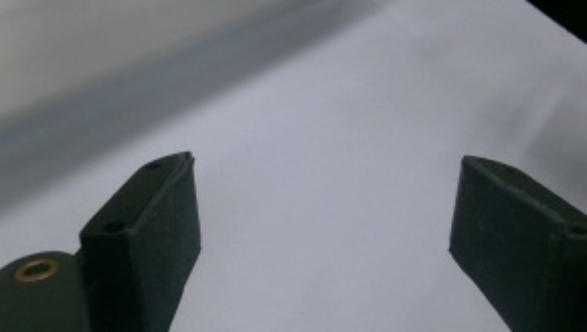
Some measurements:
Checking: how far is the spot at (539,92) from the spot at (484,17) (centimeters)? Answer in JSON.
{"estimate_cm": 10.6}
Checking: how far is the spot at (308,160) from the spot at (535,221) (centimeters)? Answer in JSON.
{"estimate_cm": 21.4}
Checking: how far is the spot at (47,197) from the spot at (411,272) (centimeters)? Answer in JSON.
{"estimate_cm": 20.9}
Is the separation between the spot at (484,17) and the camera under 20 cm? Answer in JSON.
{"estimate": false}
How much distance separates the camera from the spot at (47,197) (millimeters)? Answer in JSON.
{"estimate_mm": 227}
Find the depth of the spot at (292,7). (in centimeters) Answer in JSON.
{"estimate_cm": 38.0}
